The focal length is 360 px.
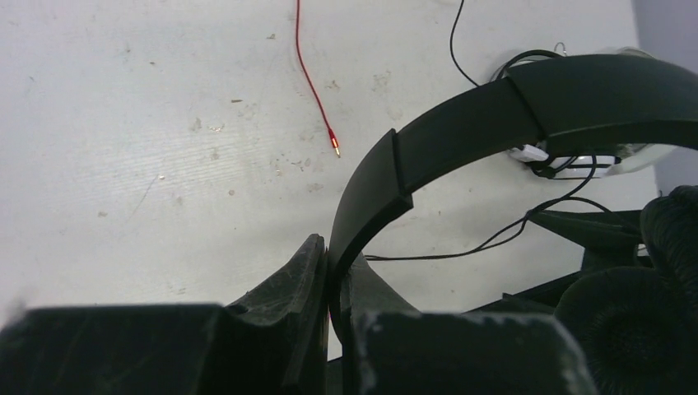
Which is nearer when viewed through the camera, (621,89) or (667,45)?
(621,89)

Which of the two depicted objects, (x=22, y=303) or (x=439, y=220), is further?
(x=439, y=220)

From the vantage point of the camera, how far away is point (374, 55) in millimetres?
481

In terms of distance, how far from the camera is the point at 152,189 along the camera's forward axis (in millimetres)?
400

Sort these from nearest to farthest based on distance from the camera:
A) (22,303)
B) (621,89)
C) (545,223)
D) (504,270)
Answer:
(621,89) → (545,223) → (22,303) → (504,270)

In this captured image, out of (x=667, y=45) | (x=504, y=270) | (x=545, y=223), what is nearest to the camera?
(x=545, y=223)

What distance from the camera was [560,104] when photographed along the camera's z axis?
68mm

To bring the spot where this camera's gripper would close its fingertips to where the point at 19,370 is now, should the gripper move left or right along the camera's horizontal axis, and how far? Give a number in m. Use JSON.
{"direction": "left", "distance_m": 0.023}

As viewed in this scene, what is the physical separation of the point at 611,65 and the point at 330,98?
41.0cm

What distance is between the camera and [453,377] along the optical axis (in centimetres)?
3.0

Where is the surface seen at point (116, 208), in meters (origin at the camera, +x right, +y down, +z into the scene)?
(-0.254, 0.007, 0.389)

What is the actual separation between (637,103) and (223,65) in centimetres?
43.3

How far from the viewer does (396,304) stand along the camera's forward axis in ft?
0.256

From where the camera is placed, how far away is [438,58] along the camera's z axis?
512 millimetres

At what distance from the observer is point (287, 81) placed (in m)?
0.446

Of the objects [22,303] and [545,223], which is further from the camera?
[22,303]

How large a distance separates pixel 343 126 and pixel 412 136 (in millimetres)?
395

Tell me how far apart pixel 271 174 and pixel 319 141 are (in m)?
0.075

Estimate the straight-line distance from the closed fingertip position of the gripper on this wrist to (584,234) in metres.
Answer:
0.292

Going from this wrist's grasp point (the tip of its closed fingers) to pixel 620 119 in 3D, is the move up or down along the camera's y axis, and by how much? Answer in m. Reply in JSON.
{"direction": "up", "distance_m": 0.032}

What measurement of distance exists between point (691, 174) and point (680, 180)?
1.9 cm

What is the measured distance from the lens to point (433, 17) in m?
0.508

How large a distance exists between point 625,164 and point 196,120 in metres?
0.615

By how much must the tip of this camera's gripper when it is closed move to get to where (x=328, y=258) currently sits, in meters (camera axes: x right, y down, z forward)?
(-0.001, 0.000, -0.041)

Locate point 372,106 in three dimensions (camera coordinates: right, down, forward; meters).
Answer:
(0.034, -0.129, 0.481)

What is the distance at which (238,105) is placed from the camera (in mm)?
427

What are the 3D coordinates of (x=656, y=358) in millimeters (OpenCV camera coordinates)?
(123, 62, 140)
